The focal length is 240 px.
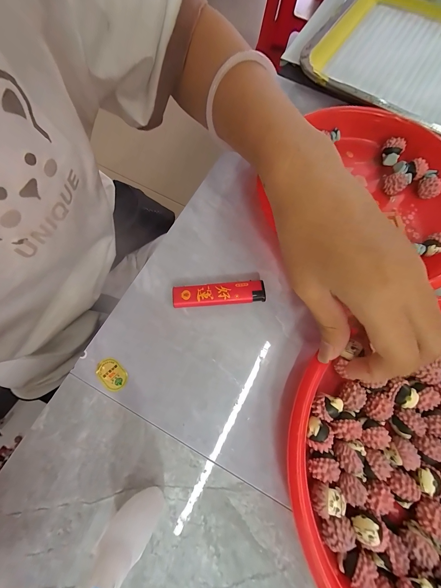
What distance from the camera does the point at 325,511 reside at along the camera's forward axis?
153 mm

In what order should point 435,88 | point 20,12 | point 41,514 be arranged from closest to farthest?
point 20,12, point 41,514, point 435,88

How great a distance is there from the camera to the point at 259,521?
167 mm

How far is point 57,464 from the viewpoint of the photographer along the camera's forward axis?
17.3 centimetres

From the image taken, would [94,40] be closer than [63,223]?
Yes

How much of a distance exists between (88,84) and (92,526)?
320 millimetres

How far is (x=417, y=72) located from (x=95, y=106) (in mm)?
372

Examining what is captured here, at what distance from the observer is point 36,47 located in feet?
0.477

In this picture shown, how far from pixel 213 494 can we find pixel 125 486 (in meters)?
0.062

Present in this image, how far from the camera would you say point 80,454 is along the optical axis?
0.574 feet

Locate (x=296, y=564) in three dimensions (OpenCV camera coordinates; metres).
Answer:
(0.050, 0.179, 0.160)

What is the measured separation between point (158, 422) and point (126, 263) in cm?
24.1

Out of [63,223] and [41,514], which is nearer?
[41,514]

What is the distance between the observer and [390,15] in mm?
345

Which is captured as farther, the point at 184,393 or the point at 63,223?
the point at 63,223

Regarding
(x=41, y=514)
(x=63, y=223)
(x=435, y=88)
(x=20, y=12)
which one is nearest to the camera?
(x=20, y=12)

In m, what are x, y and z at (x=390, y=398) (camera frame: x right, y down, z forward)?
(0.126, 0.077, 0.179)

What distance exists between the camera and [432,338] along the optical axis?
4.70 inches

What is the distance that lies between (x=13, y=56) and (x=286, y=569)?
0.361 m

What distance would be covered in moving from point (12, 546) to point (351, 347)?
0.844 feet

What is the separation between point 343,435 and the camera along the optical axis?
0.557 ft

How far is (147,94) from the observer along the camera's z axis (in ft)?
0.724

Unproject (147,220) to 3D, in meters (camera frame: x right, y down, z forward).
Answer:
(-0.119, -0.120, 0.396)
